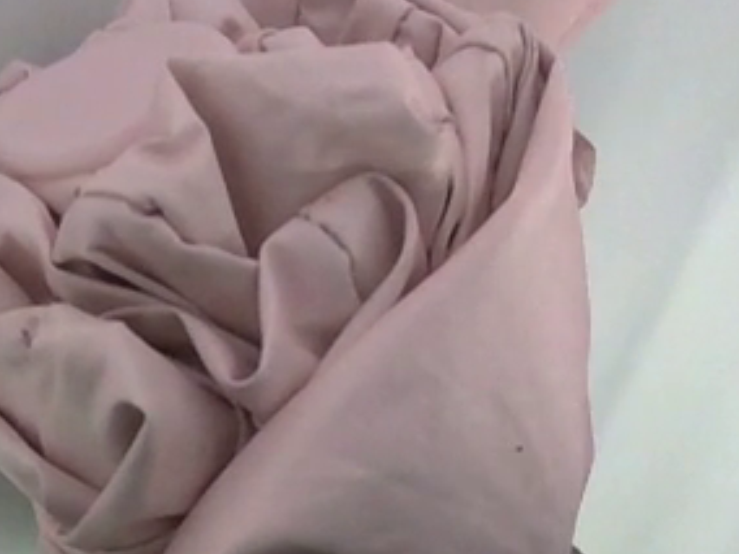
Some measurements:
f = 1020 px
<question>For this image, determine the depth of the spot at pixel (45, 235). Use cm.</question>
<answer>9.6 cm</answer>
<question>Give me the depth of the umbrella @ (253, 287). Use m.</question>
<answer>0.094 m</answer>
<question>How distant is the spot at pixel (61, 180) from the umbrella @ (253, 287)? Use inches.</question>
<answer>0.9 in</answer>
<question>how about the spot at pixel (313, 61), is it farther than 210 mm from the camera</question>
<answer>no</answer>
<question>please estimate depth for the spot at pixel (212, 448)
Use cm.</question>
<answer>9.1 cm</answer>
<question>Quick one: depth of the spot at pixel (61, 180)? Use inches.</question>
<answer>3.9 in</answer>
